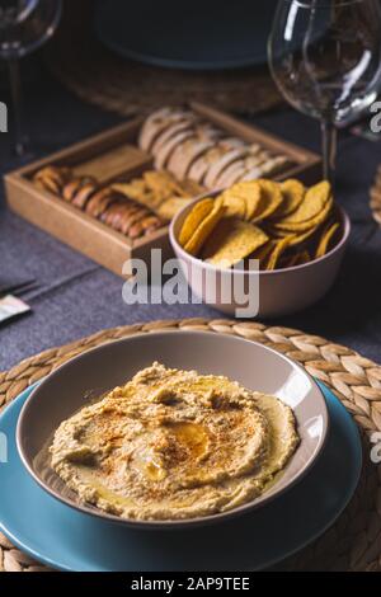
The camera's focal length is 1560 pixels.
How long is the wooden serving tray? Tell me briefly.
close to 1.0 feet
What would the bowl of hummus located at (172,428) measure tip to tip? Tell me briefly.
0.7 feet, roughly.
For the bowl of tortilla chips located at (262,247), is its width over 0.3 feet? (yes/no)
yes
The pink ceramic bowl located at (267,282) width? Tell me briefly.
Maybe 0.4 feet.
